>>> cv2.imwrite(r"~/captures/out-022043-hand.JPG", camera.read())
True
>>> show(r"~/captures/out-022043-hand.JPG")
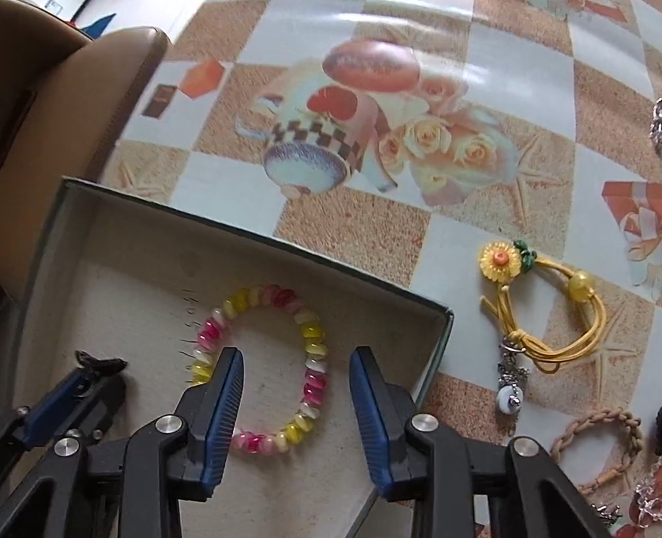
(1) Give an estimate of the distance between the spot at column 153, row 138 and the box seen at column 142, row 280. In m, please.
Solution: It's about 0.092 m.
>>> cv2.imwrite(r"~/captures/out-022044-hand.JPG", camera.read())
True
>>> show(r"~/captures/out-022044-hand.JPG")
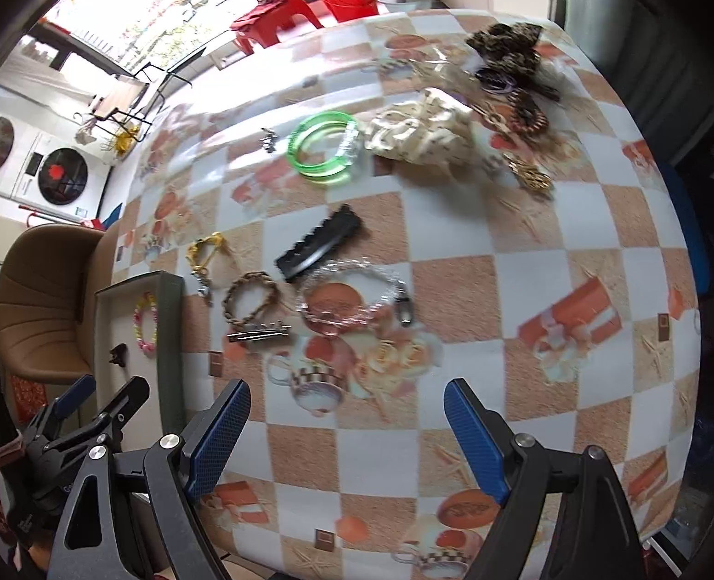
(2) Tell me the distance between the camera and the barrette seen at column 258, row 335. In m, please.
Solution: It's roughly 0.237 m from the lens.
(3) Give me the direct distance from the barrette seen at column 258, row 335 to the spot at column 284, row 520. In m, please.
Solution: Best guess: 0.190 m.
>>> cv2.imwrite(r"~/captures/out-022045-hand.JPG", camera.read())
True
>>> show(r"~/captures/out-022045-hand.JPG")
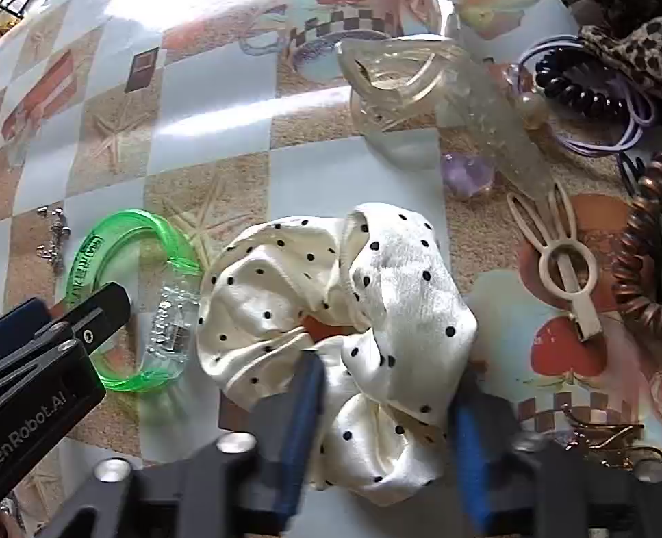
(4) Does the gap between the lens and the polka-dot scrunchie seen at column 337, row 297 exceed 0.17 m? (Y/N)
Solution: N
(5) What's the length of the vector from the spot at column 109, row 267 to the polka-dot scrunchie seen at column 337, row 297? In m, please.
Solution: It comes to 0.126 m.
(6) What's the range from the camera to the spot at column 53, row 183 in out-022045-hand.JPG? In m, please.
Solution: 0.211 m from the camera.
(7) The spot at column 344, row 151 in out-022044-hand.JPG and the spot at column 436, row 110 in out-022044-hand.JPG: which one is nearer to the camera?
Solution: Should be the spot at column 436, row 110 in out-022044-hand.JPG.
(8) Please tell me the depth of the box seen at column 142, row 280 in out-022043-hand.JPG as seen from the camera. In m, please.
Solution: 0.167 m from the camera.
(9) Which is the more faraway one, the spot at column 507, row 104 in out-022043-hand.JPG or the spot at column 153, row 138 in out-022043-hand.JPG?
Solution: Looks like the spot at column 153, row 138 in out-022043-hand.JPG.
